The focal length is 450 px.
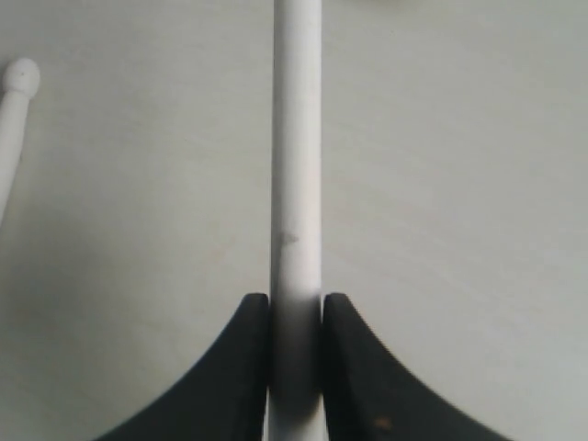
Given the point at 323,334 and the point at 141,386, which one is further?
the point at 141,386

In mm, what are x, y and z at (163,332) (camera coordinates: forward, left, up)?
(180, 51, -51)

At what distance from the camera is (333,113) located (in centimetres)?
21.3

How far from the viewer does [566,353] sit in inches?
7.36

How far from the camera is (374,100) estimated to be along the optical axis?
0.711 ft

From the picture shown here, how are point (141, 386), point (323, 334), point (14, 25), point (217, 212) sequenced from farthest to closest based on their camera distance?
point (14, 25)
point (217, 212)
point (141, 386)
point (323, 334)

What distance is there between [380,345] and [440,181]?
13.2 centimetres

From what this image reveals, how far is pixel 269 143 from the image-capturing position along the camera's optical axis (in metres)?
0.21

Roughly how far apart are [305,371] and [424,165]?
0.14 metres

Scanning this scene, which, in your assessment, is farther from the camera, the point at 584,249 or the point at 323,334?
the point at 584,249

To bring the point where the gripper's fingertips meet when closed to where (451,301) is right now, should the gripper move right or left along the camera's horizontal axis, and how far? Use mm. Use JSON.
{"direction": "right", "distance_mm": 65}

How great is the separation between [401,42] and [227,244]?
0.13 m

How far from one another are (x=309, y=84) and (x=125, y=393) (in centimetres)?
13.6

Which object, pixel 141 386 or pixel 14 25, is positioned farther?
pixel 14 25

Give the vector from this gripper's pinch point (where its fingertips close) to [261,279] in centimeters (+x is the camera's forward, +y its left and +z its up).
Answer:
(6.8, 1.5, 0.2)

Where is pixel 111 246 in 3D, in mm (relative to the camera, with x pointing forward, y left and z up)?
(189, 75, -18)

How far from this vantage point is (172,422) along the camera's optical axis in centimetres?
6.5

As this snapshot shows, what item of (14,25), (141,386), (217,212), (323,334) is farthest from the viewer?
(14,25)

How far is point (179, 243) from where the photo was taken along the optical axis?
0.19 metres

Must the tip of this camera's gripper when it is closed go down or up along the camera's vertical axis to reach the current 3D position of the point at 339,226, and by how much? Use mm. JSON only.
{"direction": "up", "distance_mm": 23}

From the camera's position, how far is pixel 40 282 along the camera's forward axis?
18.3cm

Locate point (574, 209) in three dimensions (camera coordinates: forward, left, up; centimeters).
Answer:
(20.6, -12.7, -0.3)

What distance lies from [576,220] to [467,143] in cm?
5.8

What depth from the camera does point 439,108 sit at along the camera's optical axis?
0.714 ft

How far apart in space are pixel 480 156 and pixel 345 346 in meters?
0.15

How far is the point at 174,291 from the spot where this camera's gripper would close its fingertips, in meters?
0.08

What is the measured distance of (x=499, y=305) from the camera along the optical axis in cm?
19.1
